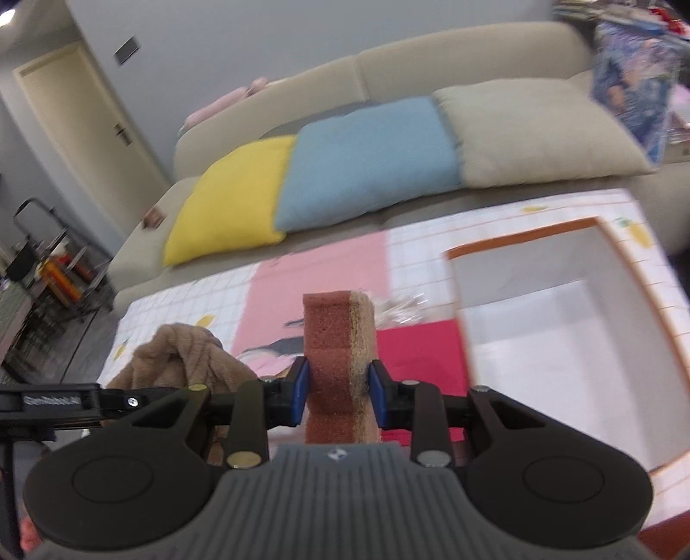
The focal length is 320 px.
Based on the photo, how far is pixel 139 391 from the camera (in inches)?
6.66

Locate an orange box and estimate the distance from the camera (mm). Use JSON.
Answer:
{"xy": [561, 302], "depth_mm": 371}

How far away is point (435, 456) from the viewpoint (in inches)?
2.26

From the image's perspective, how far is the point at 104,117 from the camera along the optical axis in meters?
2.07

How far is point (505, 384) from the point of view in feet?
1.12

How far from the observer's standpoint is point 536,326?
1.209ft

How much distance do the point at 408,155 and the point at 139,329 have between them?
798 millimetres

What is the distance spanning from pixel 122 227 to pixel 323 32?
2251 mm

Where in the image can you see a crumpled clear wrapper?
(399,308)

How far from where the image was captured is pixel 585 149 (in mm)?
442

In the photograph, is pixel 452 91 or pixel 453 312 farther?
pixel 452 91

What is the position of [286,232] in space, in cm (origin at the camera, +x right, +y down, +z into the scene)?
(-12.6, -13.5, 74.8)

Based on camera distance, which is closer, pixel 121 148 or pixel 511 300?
pixel 511 300

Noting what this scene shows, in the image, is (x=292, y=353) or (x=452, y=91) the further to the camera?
(x=452, y=91)

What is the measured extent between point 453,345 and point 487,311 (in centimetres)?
17.0

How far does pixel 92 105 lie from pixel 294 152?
2726 mm

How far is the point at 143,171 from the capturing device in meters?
2.57

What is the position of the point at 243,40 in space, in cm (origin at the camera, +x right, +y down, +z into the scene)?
(-43.3, -113.1, 109.1)

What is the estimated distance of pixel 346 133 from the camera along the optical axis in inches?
28.74
